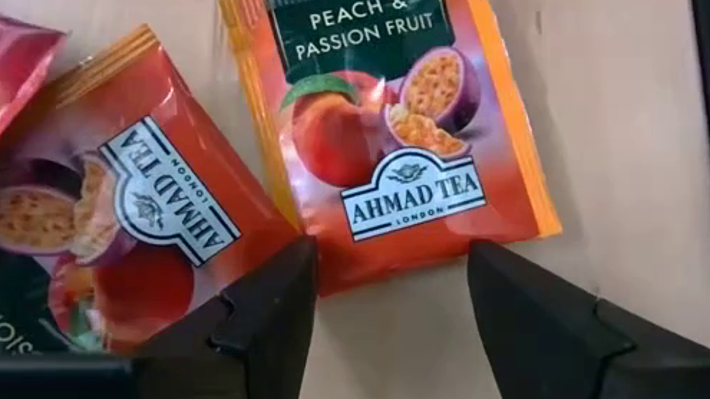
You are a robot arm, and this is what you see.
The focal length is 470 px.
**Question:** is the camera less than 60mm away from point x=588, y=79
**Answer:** No

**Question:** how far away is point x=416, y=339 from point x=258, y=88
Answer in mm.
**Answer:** That's roughly 66mm.

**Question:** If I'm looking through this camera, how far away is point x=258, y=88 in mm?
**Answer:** The camera is 104mm from point x=258, y=88.

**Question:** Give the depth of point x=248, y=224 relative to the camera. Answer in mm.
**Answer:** 97mm.

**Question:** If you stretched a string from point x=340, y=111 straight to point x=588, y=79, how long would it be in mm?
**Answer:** I get 65mm.

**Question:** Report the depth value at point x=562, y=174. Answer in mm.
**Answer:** The camera is 112mm from point x=562, y=174.

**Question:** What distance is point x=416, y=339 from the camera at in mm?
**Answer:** Looks like 104mm.

